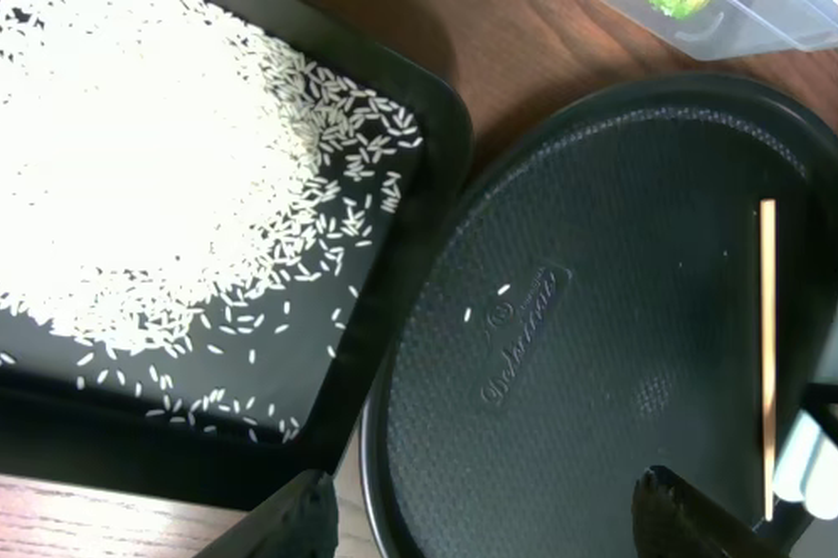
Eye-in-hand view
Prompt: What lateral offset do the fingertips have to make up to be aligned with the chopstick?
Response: 16.7 cm right

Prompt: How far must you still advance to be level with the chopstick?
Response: Around 25.1 cm

